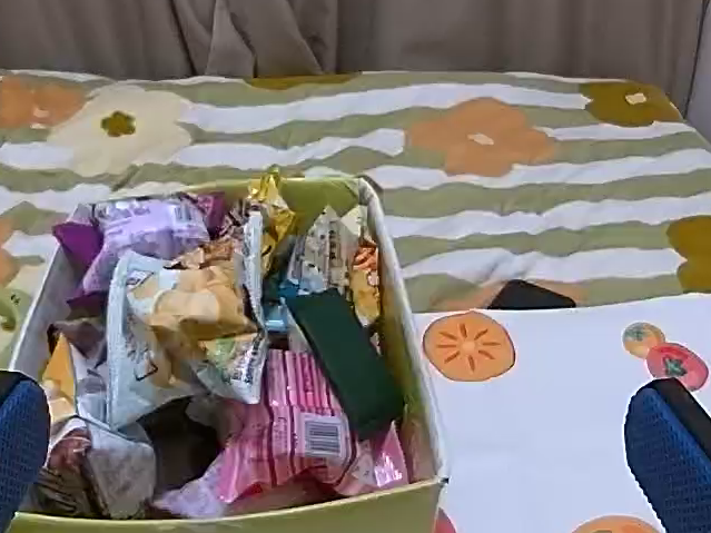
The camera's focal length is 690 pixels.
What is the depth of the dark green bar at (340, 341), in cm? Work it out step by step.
Real size ≈ 9.6 cm
Edges: (315, 293), (387, 430)
Size in the image = √((387 − 315)² + (430 − 293)²) = 155 px
Depth = focal length × real size / size in the image = 690 × 9.6 / 155 = 42.7 cm
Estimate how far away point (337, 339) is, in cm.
40.5
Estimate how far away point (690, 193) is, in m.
1.151
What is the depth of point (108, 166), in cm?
122.7
